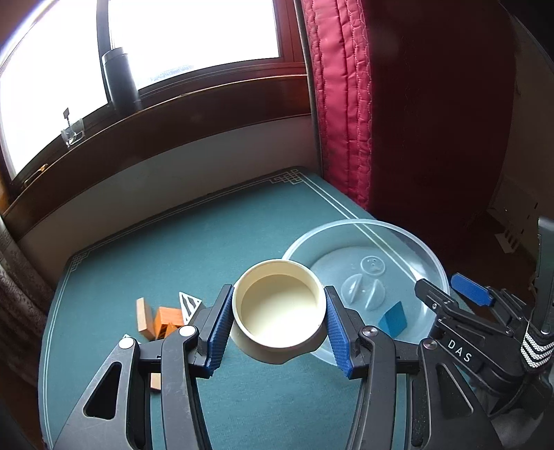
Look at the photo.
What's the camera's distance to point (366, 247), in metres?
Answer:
Its depth is about 0.317 m.
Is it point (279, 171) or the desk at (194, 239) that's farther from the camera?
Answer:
Looks like point (279, 171).
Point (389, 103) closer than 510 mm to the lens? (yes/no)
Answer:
yes
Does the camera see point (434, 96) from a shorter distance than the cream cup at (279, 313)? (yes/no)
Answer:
no
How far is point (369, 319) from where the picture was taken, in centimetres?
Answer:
Point (369, 319) sits about 22.9 cm away.
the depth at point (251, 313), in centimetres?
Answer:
Roughly 11.4 cm from the viewpoint.
